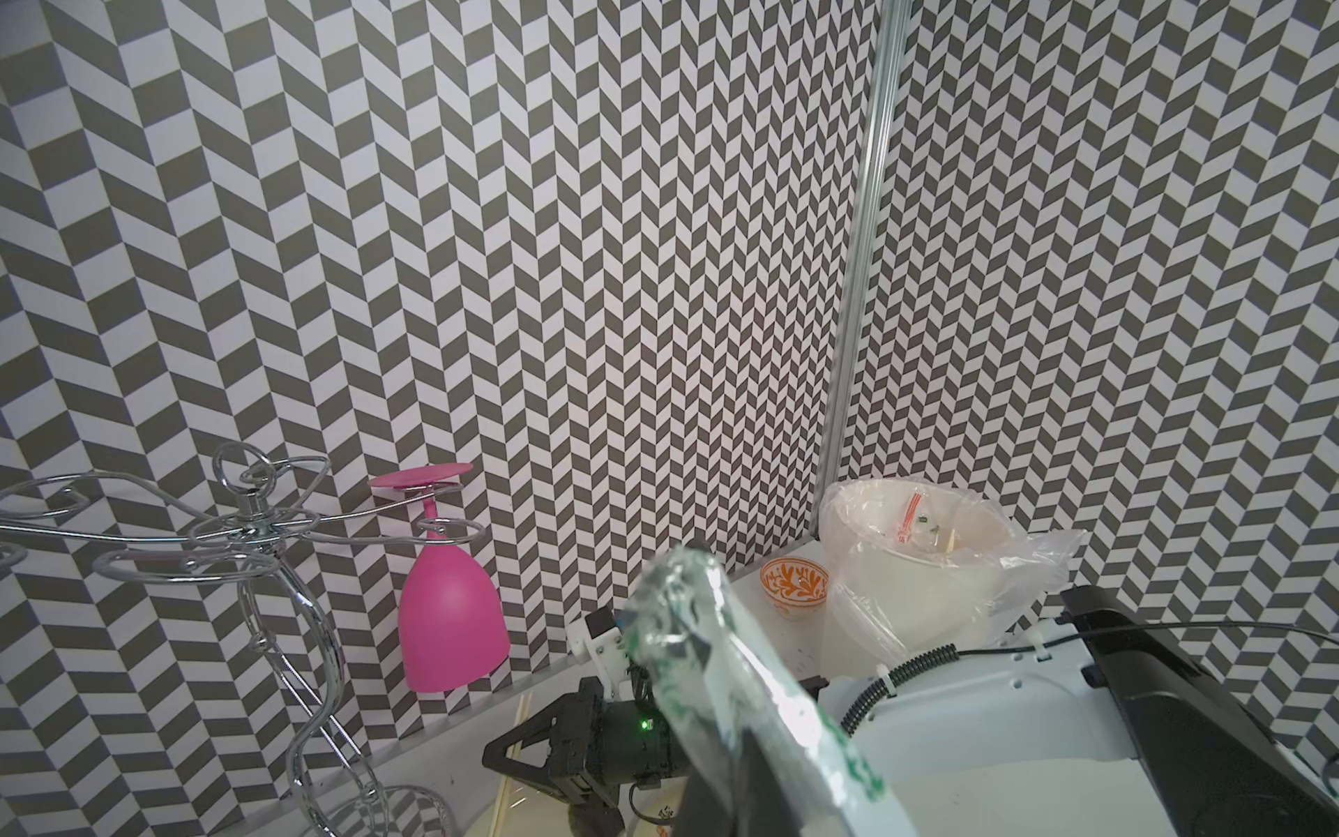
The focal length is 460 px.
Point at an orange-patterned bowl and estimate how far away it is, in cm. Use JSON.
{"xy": [792, 579], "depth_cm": 72.7}
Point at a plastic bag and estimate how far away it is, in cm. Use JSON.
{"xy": [936, 570], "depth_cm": 42.7}
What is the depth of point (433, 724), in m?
0.54
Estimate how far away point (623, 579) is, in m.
0.66
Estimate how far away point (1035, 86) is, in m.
0.57
